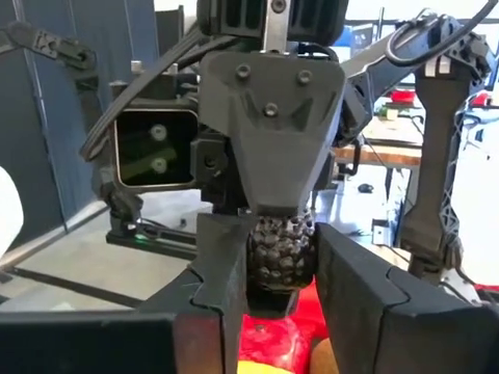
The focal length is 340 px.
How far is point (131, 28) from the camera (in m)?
2.948
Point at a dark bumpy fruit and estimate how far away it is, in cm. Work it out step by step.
Location: (280, 245)
Edge pixels: (278, 217), (284, 291)
Size in the image = sqrt((284 - 278)^2 + (291 - 217)^2) = 74 px
Real size: about 2.0 cm
Depth = focal length * real size / size in the image = 340 * 2.0 / 74 = 9.2 cm
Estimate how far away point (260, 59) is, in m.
0.129
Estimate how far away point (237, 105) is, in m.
0.120
